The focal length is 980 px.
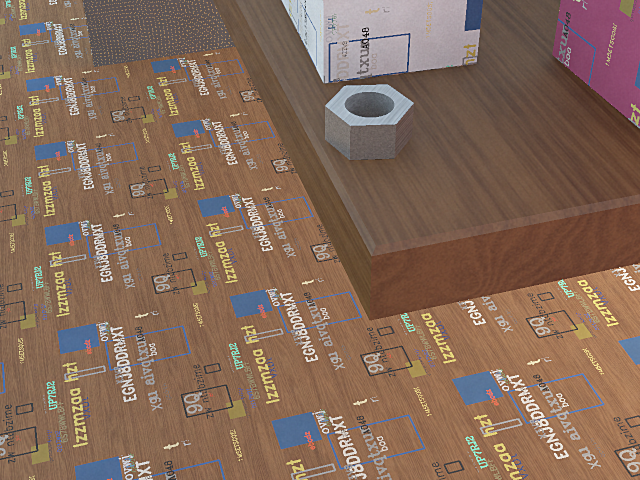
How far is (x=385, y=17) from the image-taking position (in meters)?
0.352

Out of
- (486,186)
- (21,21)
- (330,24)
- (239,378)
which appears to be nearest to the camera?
(486,186)

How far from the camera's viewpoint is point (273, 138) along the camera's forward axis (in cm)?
201.1

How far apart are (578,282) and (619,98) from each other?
1.359m

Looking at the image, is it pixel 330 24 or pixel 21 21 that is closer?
pixel 330 24

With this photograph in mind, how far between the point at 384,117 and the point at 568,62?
9.2 centimetres

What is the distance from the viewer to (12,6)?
2.503 m

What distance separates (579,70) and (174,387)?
1.191m

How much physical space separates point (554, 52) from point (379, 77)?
0.227ft

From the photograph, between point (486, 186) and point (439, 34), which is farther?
point (439, 34)

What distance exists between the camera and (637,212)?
1.017ft

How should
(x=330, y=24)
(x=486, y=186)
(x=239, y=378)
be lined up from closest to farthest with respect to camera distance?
(x=486, y=186) < (x=330, y=24) < (x=239, y=378)

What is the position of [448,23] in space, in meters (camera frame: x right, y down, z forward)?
(0.047, -0.079, 0.360)

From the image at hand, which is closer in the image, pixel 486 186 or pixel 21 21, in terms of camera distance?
pixel 486 186

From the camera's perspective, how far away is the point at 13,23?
2.428 m

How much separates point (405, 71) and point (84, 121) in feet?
5.873

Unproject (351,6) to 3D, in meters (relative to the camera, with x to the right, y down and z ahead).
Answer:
(0.011, -0.082, 0.346)

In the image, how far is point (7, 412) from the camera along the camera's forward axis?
1440 mm

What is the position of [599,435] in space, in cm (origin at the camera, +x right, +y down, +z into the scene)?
(39.9, 27.9, 139.8)

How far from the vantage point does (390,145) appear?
1.053 feet

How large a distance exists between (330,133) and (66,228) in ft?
5.005

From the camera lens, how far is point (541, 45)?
386mm

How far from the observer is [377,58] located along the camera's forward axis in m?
0.361
